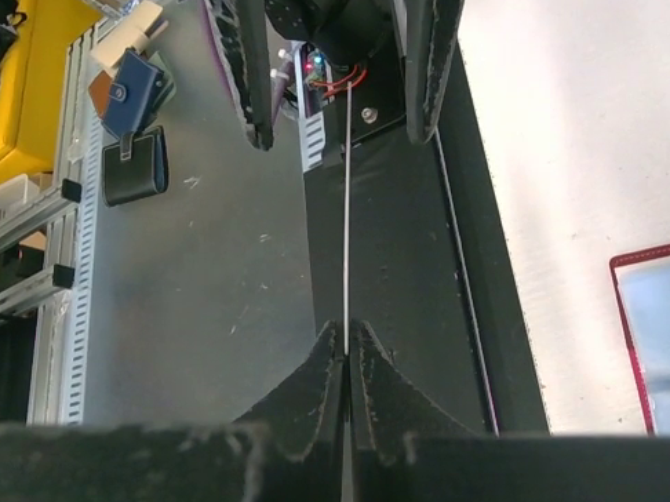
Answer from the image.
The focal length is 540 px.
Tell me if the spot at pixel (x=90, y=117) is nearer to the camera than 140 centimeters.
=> yes
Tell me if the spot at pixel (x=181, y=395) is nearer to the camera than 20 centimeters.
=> no
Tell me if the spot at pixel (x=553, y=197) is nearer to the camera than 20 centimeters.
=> no
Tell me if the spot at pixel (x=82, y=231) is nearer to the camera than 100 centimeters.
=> yes
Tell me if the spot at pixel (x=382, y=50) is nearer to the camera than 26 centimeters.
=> no
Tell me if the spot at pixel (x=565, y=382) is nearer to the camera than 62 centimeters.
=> yes
